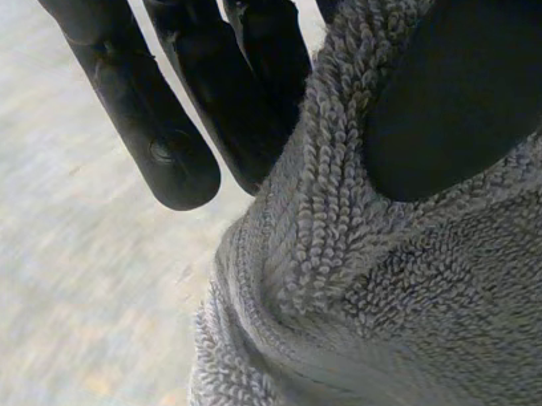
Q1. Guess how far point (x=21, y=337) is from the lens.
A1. Looks like 0.596 metres.

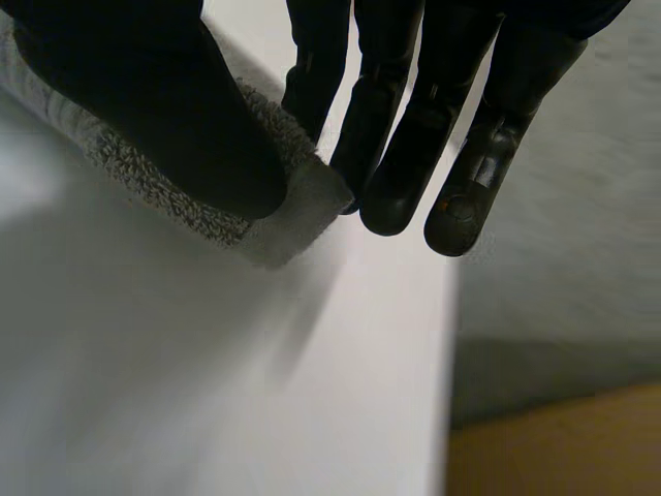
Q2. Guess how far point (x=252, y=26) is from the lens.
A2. Looks like 0.309 metres.

